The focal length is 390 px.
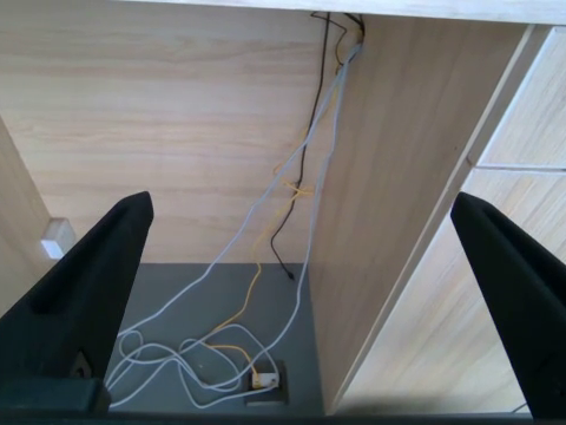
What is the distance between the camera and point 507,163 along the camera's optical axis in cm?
33.4

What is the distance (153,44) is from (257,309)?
2.239ft

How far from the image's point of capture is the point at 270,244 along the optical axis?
3.619 feet

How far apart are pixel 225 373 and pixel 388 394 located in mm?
406

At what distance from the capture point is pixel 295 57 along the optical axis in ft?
2.420

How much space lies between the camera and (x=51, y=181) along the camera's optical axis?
0.921 metres

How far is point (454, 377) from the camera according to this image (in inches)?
26.83

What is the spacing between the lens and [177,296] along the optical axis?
42.30 inches

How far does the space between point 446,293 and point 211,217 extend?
66.5 centimetres

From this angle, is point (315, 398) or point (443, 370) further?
point (315, 398)

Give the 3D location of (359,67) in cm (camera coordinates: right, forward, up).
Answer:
(13.3, 69.1, 24.8)

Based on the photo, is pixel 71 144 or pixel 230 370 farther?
pixel 230 370

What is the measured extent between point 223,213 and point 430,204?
66.0cm

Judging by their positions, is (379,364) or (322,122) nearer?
(379,364)

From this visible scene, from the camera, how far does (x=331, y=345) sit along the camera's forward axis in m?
0.846

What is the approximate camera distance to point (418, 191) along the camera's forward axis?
46.2 cm

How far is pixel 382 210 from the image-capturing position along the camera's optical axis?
0.569m

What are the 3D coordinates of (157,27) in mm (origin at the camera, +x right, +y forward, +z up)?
(-219, 697, 322)

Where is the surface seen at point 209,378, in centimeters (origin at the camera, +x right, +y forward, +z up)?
(-17.7, 94.8, -40.4)

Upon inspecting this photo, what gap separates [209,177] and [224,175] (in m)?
0.037

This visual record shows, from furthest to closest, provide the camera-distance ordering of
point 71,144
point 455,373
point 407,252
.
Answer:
point 71,144
point 455,373
point 407,252

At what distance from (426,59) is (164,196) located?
27.53 inches

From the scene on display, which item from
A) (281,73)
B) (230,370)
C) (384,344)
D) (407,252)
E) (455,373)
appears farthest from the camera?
(230,370)
